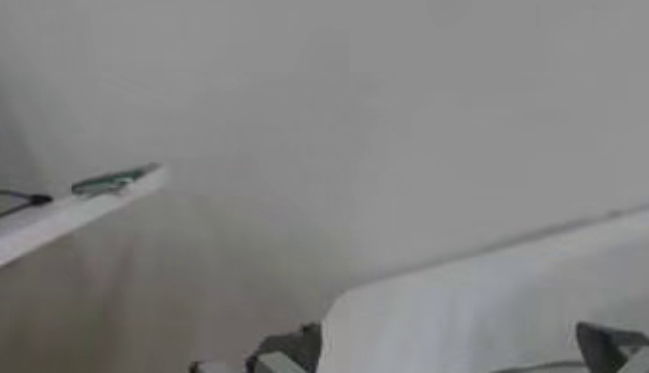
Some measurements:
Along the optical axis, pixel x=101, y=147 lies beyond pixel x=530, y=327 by 311 millimetres.
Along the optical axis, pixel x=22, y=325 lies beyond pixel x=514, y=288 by 339 millimetres.
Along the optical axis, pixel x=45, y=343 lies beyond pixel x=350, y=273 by 154 millimetres.
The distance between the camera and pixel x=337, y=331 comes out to 655 millimetres.
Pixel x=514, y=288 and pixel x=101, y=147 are 529 millimetres apart.
